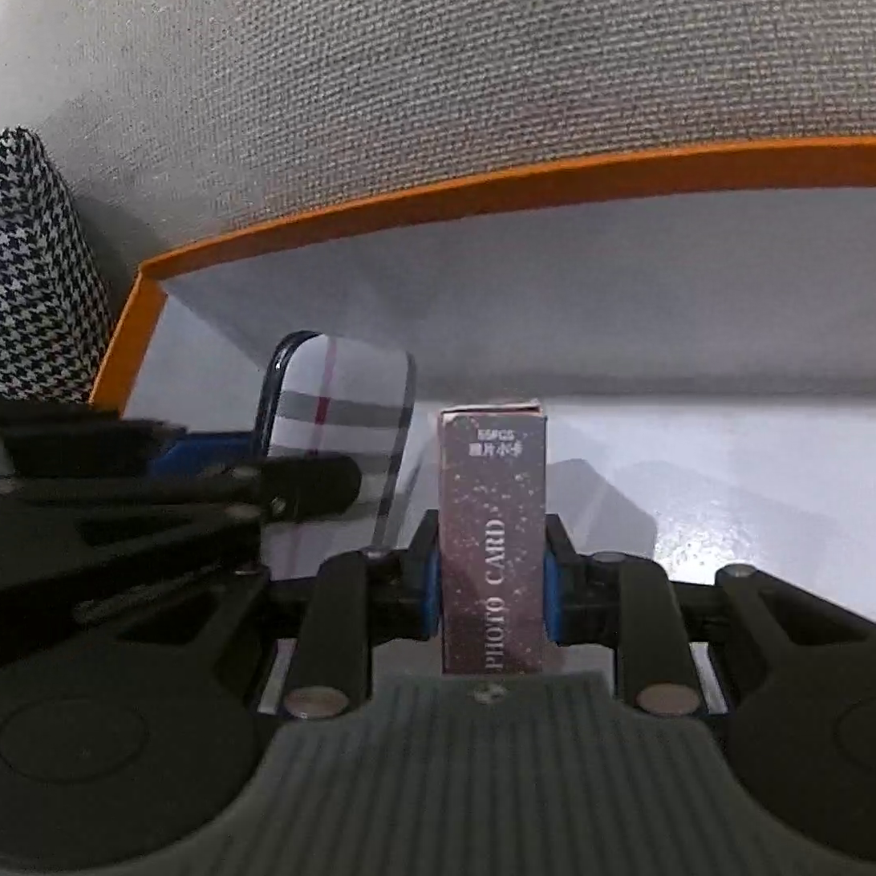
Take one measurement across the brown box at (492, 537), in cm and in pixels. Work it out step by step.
Real span ~ 2.0 cm
Edge pixels: (439, 537), (544, 538)
Span in the image = sqrt((544 - 439)**2 + (538 - 537)**2) = 105 px
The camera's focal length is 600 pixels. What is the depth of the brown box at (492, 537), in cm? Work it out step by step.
Depth = focal length * real span / span in the image = 600 * 2.0 / 105 = 11.4 cm
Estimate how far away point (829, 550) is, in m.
0.164
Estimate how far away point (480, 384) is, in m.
0.229
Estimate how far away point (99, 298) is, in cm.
22.1
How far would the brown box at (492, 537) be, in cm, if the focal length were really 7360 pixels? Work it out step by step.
Depth = focal length * real span / span in the image = 7360 * 2.0 / 105 = 140.2 cm
